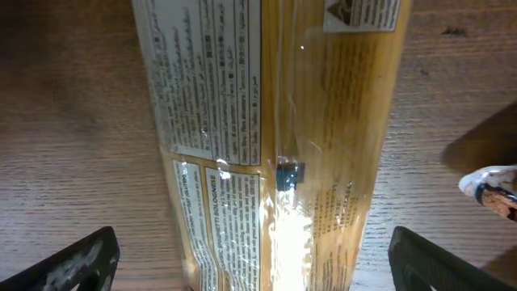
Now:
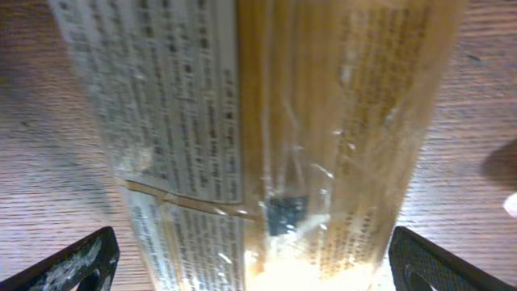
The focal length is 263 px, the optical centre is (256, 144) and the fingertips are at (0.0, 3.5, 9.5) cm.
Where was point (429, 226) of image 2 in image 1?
[406, 208]
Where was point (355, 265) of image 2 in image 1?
[342, 227]
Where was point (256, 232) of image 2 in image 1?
[269, 189]
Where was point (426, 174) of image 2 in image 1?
[399, 162]
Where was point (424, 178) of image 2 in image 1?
[398, 166]
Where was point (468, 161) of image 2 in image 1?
[430, 152]
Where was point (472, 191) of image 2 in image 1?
[436, 177]
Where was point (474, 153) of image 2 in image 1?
[434, 146]
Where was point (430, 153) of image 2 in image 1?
[401, 145]
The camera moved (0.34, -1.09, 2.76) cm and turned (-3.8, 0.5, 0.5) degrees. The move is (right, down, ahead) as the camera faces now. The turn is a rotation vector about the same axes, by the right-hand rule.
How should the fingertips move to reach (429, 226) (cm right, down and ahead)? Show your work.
In image 1: (406, 208)
Lens distortion: small
With the camera's turn undone = (406, 208) rotated by (3.8, -0.5, -0.5) degrees = (401, 188)
Disparity in y = 188 - 226 = -38 px
Pixels from centre = 188 - 144 = 44 px
Depth = (focal length * move down - pixels from centre * move ahead) / disparity = (263 * (-1.09) - 44 * 2.76) / (-38) = (-286.67 - 121.44) / (-38) = -408.11 / (-38) = 10.7 cm
Right of the camera = (x - centre x) * depth / focal length = (429 - 256) * 10.7 / 263 = 7.0 cm
Down from the camera = (y - centre y) * depth / focal length = (226 - 144) * 10.7 / 263 = 3.3 cm
Offset = (right, down, depth) - fingertips = (7.0, 3.3, 10.7) - (0.0, 3.5, 9.5) = (7.0, -0.2, 1.2) cm
Between the fingers? no
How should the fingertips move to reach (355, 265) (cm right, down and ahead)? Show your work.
In image 1: (342, 227)
Lens distortion: small
With the camera's turn undone = (342, 227) rotated by (3.8, -0.5, -0.5) degrees = (339, 207)
Disparity in y = 207 - 265 = -58 px
Pixels from centre = 207 - 144 = 63 px
Depth = (focal length * move down - pixels from centre * move ahead) / disparity = (263 * (-1.09) - 63 * 2.76) / (-58) = (-286.67 - 173.88) / (-58) = -460.55 / (-58) = 7.9 cm
Right of the camera = (x - centre x) * depth / focal length = (355 - 256) * 7.9 / 263 = 3.0 cm
Down from the camera = (y - centre y) * depth / focal length = (265 - 144) * 7.9 / 263 = 3.6 cm
Offset = (right, down, depth) - fingertips = (3.0, 3.6, 7.9) - (0.0, 3.5, 9.5) = (3.0, 0.1, -1.6) cm
Between the fingers? maybe
